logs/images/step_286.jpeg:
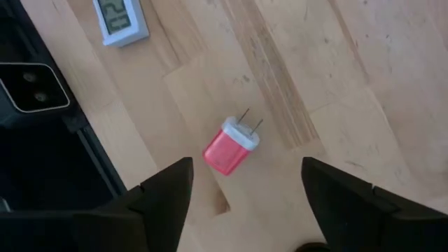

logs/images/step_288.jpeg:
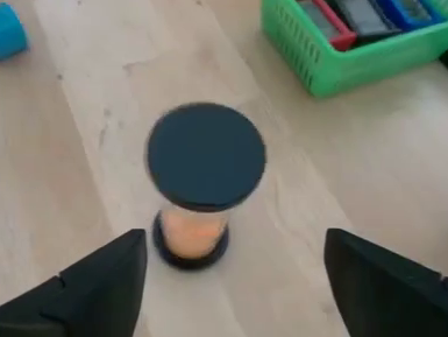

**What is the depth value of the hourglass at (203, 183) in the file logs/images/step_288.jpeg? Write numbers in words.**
fourteen centimetres

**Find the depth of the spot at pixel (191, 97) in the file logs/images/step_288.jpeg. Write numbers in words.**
twenty-eight centimetres

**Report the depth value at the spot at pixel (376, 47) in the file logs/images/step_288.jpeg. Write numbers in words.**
twenty-five centimetres

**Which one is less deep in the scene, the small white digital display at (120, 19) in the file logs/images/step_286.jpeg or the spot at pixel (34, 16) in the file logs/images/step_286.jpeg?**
the small white digital display at (120, 19) in the file logs/images/step_286.jpeg

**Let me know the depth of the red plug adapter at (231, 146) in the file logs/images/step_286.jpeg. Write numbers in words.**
sixteen centimetres

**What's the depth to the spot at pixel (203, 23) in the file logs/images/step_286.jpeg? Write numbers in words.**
seventeen centimetres

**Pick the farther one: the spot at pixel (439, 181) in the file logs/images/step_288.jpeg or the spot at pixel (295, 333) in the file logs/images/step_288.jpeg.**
the spot at pixel (439, 181) in the file logs/images/step_288.jpeg

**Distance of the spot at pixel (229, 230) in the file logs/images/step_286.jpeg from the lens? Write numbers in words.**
twenty-one centimetres

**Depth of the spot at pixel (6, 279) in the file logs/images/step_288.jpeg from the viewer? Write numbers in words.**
twenty centimetres

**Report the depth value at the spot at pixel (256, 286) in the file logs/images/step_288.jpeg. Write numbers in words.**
twenty-two centimetres

